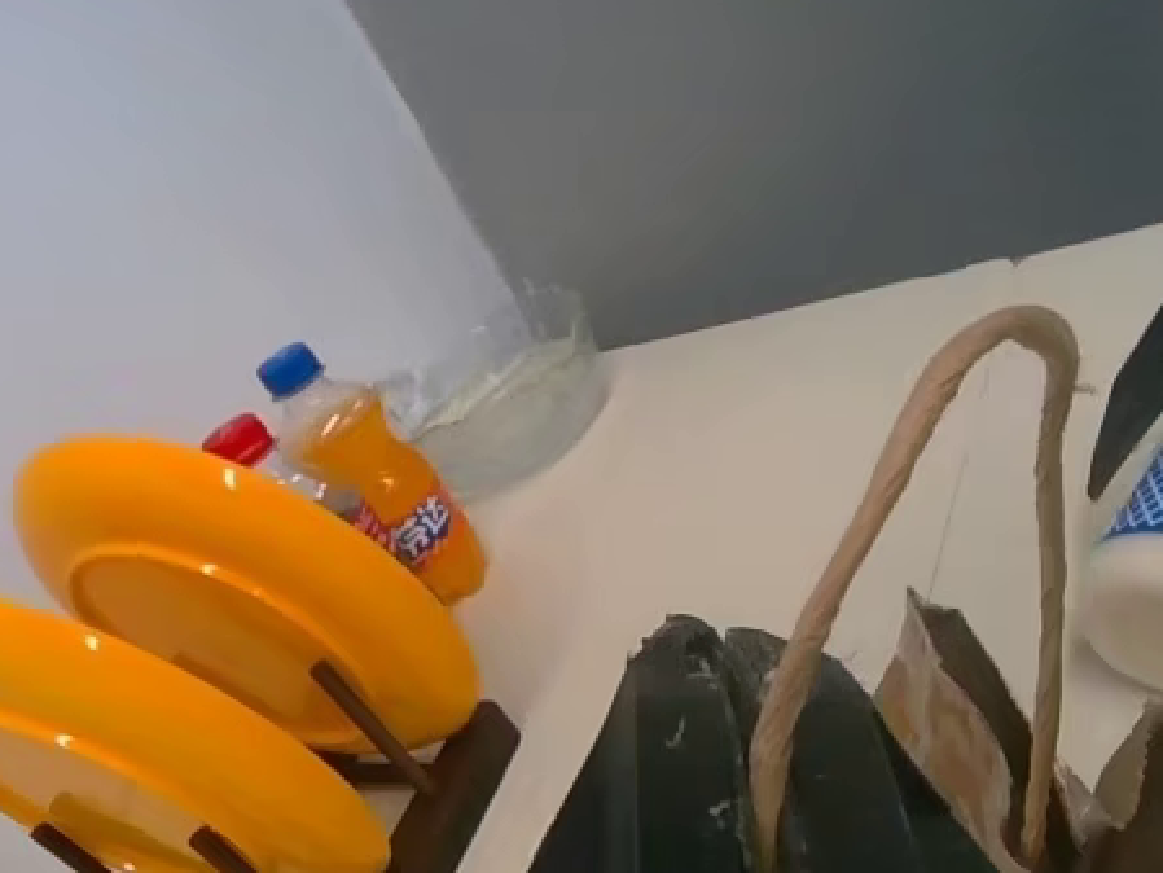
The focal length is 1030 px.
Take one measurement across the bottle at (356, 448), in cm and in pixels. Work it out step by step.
Physical size ~ 15.2 cm
Endpoints: (269, 361), (483, 575)
Apparent size = sqrt((483 - 269)**2 + (575 - 361)**2) = 303 px
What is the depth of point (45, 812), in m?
0.366
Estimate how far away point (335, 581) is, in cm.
33.6
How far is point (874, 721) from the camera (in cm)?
7.2
